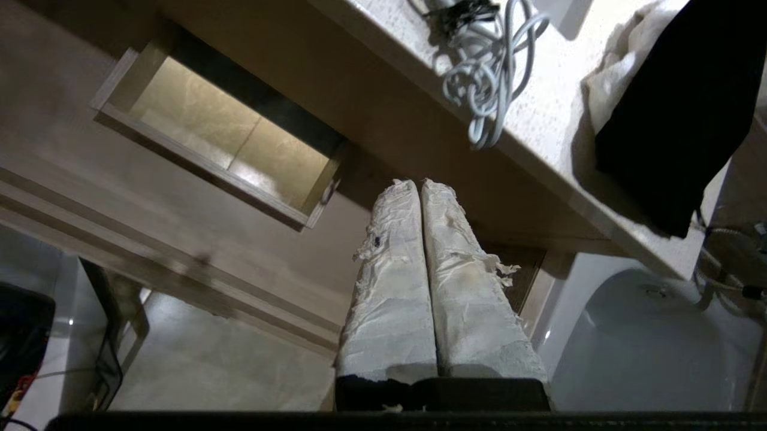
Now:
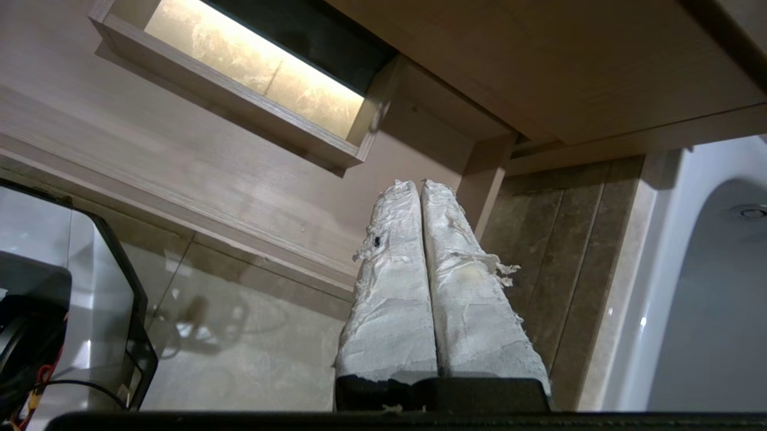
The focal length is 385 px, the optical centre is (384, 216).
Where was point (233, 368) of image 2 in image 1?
[192, 380]
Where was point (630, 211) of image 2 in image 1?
[528, 294]
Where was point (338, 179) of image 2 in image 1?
[295, 233]
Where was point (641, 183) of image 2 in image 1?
[541, 272]
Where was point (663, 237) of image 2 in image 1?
[552, 320]
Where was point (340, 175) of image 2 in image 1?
[298, 229]
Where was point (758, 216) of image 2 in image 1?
[659, 297]
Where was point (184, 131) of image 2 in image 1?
[163, 188]
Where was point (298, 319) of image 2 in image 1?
[256, 341]
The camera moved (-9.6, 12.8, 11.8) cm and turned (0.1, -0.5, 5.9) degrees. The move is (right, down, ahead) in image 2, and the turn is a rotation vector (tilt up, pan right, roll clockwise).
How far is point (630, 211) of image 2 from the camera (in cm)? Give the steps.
Match in image 1: (528, 294)
Lens distortion: small
With the camera's turn undone = (528, 294) rotated by (-0.1, 0.5, -5.9) degrees = (539, 280)
Disparity in x = 539 - 630 = -91 px
Pixels from centre = 539 - 384 = 155 px
Depth = (focal length * move right - pixels from centre * move ahead) / disparity = (385 * (-9.6) - 155 * 11.8) / (-91) = (-3696 - 1829) / (-91) = -5525 / (-91) = 60.7 cm
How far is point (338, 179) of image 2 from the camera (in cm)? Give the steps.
Match in image 1: (295, 233)
Lens distortion: small
With the camera's turn undone = (295, 233) rotated by (-0.1, 0.5, -5.9) degrees = (301, 243)
Disparity in y = 243 - 179 = 64 px
Pixels from centre = 243 - 216 = 27 px
Depth = (focal length * move down - pixels from centre * move ahead) / disparity = (385 * 12.8 - 27 * 11.8) / 64 = (4928 - 318.6) / 64 = 4609.4 / 64 = 72.0 cm
